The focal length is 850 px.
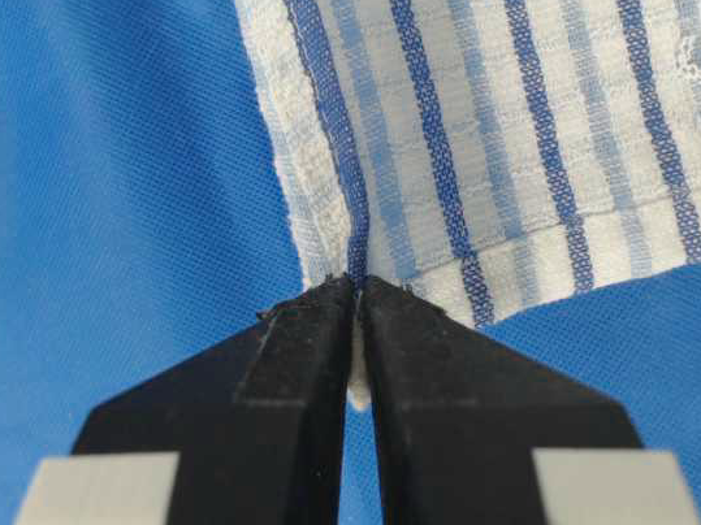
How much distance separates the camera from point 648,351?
0.19 metres

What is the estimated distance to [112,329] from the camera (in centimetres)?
20.2

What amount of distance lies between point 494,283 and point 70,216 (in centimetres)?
9.9

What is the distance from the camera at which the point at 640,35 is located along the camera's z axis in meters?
0.18

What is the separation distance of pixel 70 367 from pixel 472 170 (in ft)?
0.35

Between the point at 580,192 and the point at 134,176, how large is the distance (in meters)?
0.10

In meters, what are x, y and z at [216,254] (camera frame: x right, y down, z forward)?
(-0.031, -0.002, 0.196)

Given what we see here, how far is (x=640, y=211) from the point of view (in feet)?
0.62

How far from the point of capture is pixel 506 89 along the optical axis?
0.608 feet

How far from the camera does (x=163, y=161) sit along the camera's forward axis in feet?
0.63

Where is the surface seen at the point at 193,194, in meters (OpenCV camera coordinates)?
(-0.036, -0.016, 0.194)

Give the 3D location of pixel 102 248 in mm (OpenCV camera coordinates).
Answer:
(-58, -3, 199)

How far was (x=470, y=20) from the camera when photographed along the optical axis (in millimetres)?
184

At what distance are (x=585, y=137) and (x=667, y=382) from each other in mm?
60

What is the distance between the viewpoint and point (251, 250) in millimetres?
195

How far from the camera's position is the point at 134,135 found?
0.19 meters

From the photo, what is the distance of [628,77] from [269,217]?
8.5cm

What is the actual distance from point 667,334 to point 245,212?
10.0 cm
